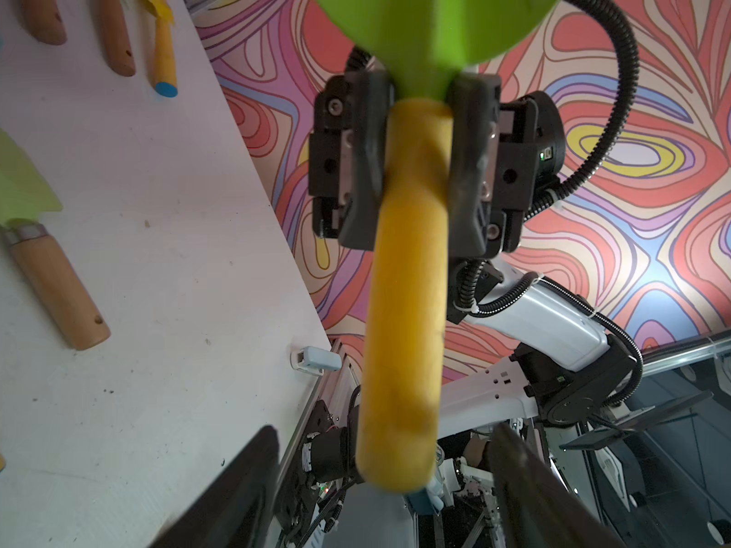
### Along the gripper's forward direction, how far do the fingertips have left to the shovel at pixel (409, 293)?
about 1.1cm

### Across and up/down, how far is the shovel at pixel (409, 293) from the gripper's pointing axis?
right: 0.7cm, then up: 4.4cm

